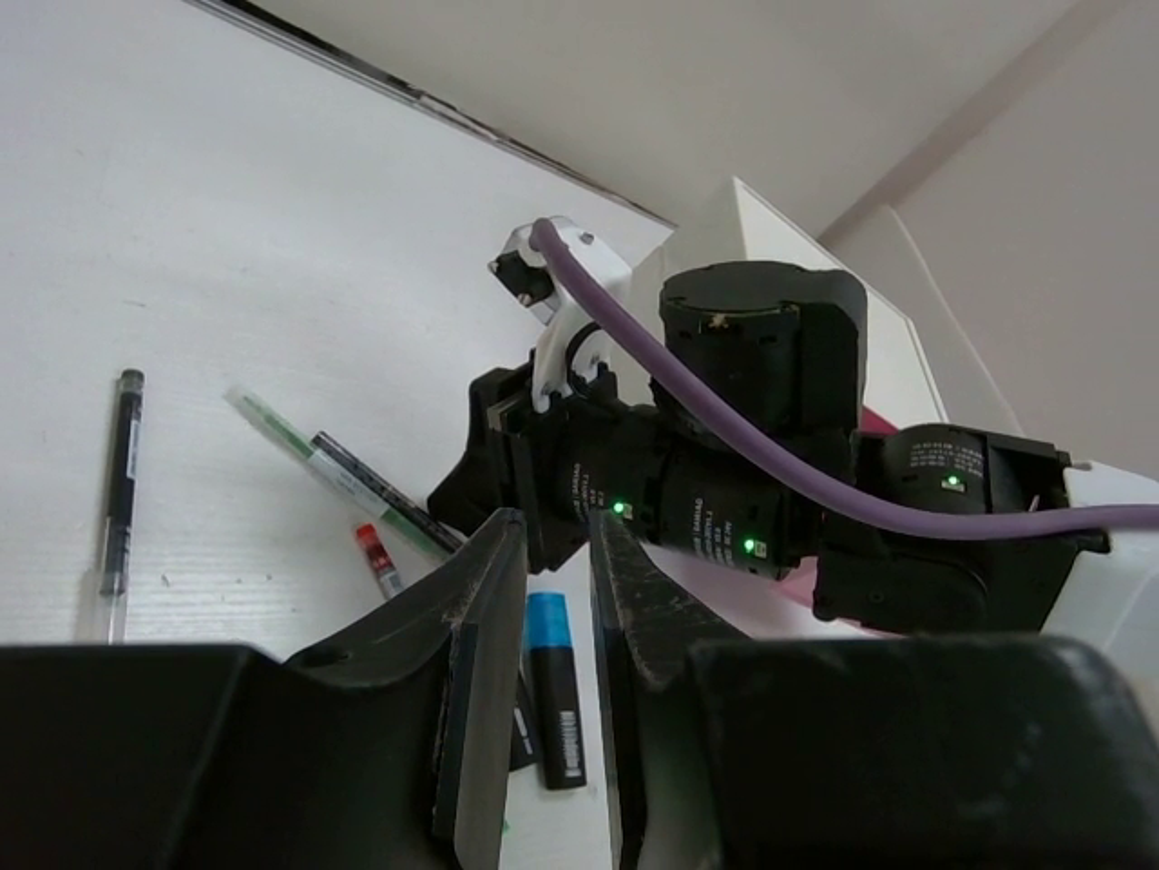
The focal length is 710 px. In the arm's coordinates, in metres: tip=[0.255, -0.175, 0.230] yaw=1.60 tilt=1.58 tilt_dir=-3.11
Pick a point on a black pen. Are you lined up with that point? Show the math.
Black pen: pixel (111, 611)
Where the gripper would land if it went straight down: (245, 762)
Offset right in the picture ≈ -0.067 m
Offset up in the picture ≈ 0.046 m
Picture right, in the arm's axes = (cos(yaw), sin(yaw)) = (cos(1.60), sin(1.60)) = (-0.029, 1.000)
Picture up, in the arm's axes = (-sin(yaw), cos(yaw)) = (-1.000, -0.029)
Move = offset right × picture right + offset up × picture up = -0.067 × (-0.029, 1.000) + 0.046 × (-1.000, -0.029) = (-0.044, -0.068) m
Target = tip + move = (0.255, -0.175) + (-0.044, -0.068) = (0.211, -0.243) m
Distance to move = √((-0.044)² + (-0.068)²) = 0.081 m
Lined up (within 0.02 m)? 0.081 ≥ 0.02, so no
